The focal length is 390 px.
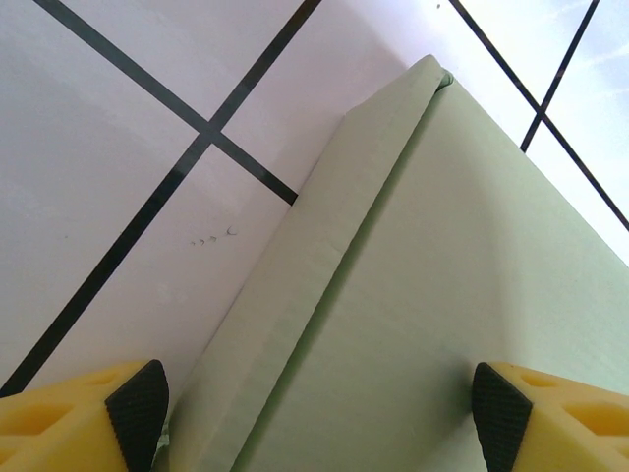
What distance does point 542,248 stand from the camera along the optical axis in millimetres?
102

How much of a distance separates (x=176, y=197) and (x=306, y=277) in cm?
4.7

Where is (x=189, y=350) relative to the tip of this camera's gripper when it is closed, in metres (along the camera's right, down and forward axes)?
(-0.034, -0.005, 0.008)

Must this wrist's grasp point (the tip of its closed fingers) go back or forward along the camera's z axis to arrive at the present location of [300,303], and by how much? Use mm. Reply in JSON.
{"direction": "back", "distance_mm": 20}

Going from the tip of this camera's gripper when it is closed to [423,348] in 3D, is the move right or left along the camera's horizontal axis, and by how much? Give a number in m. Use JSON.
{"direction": "right", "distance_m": 0.023}

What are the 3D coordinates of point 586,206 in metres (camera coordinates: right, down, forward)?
(0.127, -0.015, 0.179)

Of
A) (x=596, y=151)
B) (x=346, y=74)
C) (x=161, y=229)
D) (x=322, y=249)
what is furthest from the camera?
(x=596, y=151)

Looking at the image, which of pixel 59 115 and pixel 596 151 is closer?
pixel 59 115

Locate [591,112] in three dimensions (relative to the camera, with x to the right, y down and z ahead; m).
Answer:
(0.131, -0.059, 0.181)

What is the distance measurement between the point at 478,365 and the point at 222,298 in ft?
0.218

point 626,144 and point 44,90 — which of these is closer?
point 44,90

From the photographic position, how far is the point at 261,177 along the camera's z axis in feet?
0.364

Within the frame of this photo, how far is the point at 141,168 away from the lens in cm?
9.7

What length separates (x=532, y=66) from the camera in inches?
6.40

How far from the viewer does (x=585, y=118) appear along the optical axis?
17.9 cm

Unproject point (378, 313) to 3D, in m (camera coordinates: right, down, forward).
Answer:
(0.014, 0.016, 0.081)

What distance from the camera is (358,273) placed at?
79 millimetres

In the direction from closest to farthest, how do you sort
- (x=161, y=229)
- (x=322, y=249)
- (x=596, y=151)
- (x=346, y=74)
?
1. (x=322, y=249)
2. (x=161, y=229)
3. (x=346, y=74)
4. (x=596, y=151)

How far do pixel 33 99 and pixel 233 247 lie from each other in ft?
0.187

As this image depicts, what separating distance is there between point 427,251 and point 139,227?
0.070 meters

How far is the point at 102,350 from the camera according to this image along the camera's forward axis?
0.093 m

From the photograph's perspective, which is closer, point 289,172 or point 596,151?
point 289,172

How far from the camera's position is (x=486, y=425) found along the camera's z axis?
0.284 ft

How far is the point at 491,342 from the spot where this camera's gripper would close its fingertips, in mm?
44

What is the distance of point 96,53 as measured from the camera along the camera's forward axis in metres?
0.093

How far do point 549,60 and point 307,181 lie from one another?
13.2 centimetres

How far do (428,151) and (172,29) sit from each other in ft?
0.239
